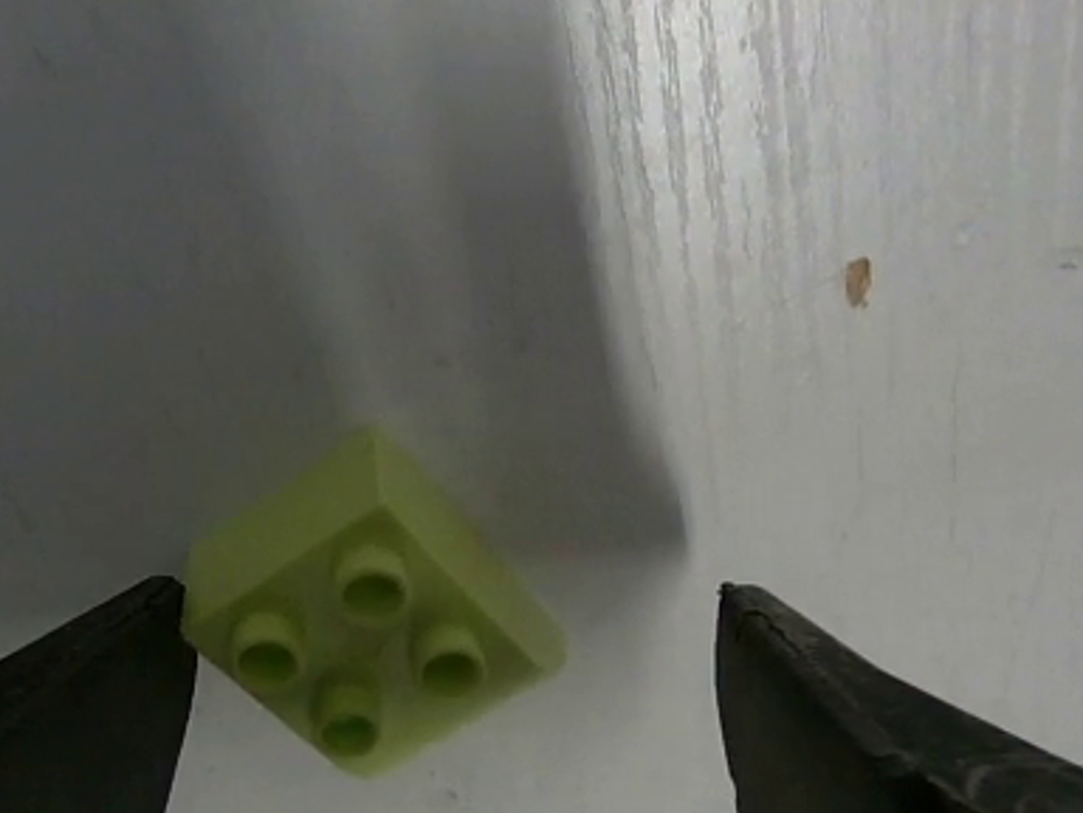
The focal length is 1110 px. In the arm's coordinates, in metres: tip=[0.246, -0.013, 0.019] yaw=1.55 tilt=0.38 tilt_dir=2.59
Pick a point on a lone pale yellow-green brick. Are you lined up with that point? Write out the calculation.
Lone pale yellow-green brick: pixel (370, 642)
Where the gripper would land: (449, 606)
Gap right in the picture ~ -0.011 m
Gap up in the picture ~ 0.004 m
Picture right, in the arm's axes = (cos(yaw), sin(yaw)) = (cos(1.55), sin(1.55)) = (0.021, 1.000)
Picture up, in the arm's axes = (-sin(yaw), cos(yaw)) = (-1.000, 0.021)
Move = gap right * picture right + gap up * picture up = -0.011 * (0.021, 1.000) + 0.004 * (-1.000, 0.021) = (-0.004, -0.011) m
Goal = tip + move = (0.246, -0.013) + (-0.004, -0.011) = (0.242, -0.024) m
Length of the move = sqrt((-0.004)**2 + (-0.011)**2) = 0.012 m
Lined up (within 0.02 m)? 0.012 < 0.02, so yes
